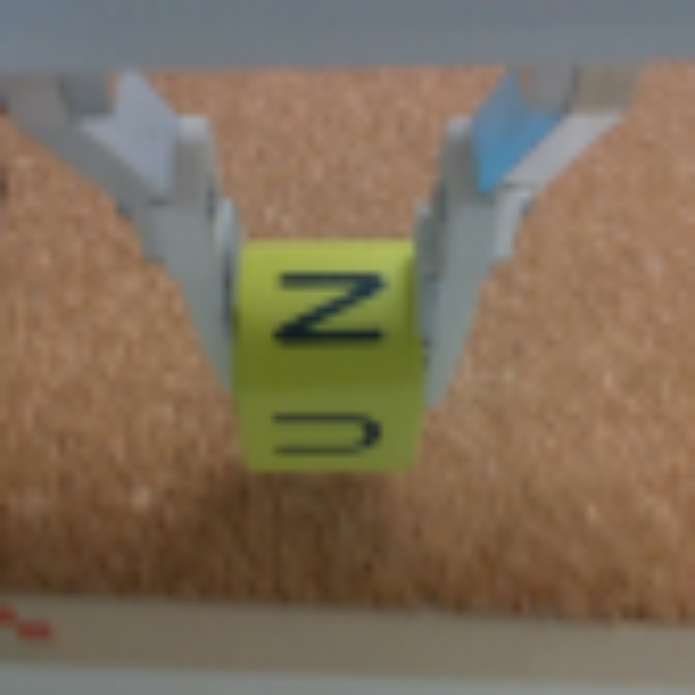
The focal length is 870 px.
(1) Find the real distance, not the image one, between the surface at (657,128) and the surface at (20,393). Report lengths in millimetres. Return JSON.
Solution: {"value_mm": 282}
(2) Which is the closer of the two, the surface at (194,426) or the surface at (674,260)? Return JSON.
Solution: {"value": "surface at (194,426)"}
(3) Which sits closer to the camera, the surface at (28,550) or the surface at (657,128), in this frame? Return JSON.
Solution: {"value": "surface at (28,550)"}
